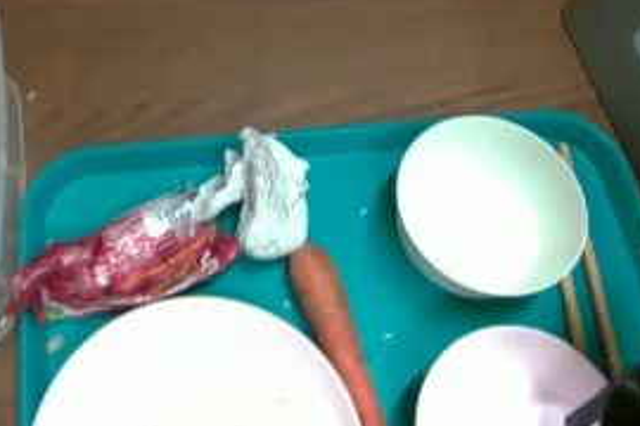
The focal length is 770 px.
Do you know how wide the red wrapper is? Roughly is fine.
The red wrapper: about 5 cm.

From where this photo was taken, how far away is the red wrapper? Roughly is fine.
It's 47 cm away.

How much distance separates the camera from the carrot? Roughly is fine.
I'd estimate 47 cm.

